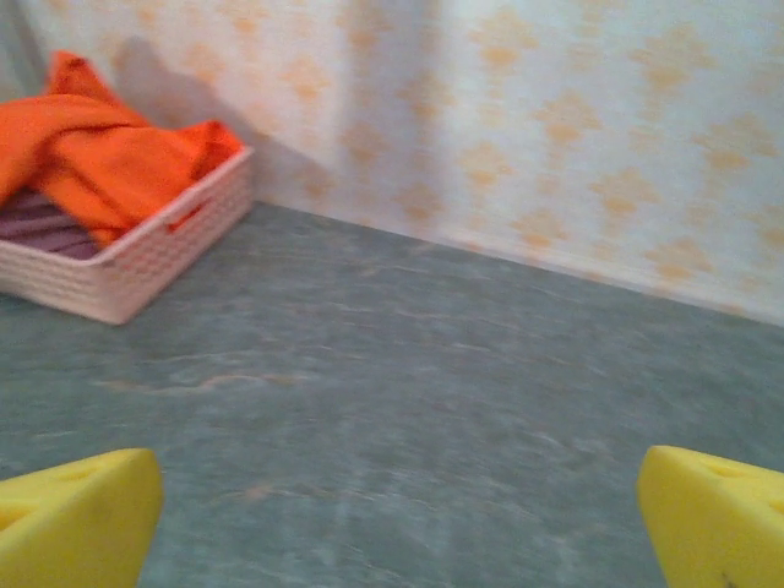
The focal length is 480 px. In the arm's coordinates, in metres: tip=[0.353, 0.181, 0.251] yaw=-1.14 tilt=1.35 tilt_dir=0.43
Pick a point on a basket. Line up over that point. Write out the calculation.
Basket: pixel (110, 287)
Spot straight below the gripper: below the picture
Offset right in the picture ≈ -0.254 m
Offset up in the picture ≈ 0.283 m
Picture right, in the arm's axes = (cos(yaw), sin(yaw)) = (cos(-1.14), sin(-1.14)) = (0.418, -0.909)
Picture up, in the arm's axes = (-sin(yaw), cos(yaw)) = (0.909, 0.418)
Move = offset right × picture right + offset up × picture up = -0.254 × (0.418, -0.909) + 0.283 × (0.909, 0.418) = (0.151, 0.349) m
Target = tip + move = (0.353, 0.181) + (0.151, 0.349) = (0.504, 0.530) m
Distance to move = √(0.151² + 0.349²) = 0.380 m
Lined up already (within 0.02 m)? 0.380 ≥ 0.02, so no
